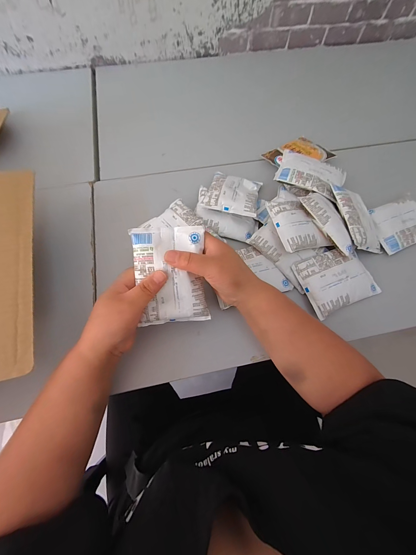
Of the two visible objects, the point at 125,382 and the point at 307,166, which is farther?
the point at 307,166

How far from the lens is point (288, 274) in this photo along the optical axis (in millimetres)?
398

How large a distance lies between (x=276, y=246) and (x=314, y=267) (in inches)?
2.71

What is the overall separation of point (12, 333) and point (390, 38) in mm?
1202

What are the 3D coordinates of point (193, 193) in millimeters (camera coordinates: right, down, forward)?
(-28, -166, 468)

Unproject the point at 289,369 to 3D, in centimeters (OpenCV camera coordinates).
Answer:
(10.8, 12.3, 31.5)

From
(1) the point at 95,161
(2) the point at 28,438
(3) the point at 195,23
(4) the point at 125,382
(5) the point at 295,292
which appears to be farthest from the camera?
(3) the point at 195,23

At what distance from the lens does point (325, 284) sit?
0.380 meters

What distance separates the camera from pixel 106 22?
565mm

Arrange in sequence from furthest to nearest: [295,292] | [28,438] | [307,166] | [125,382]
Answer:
[307,166] > [295,292] > [125,382] > [28,438]

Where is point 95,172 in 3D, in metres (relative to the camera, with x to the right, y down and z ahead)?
(-0.234, -0.218, 0.489)

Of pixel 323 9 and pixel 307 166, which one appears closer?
pixel 307 166

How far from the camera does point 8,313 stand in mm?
273

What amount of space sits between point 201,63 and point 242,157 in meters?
0.372

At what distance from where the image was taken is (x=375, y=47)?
0.762m

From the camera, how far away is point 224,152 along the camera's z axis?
924mm

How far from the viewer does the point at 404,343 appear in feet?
4.706

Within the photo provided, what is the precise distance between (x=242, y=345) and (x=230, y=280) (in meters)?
0.130

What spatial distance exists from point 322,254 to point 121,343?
342mm

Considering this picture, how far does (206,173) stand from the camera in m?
0.497

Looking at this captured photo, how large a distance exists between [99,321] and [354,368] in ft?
1.034

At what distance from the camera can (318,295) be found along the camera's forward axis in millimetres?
376

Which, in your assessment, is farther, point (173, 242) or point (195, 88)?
point (195, 88)
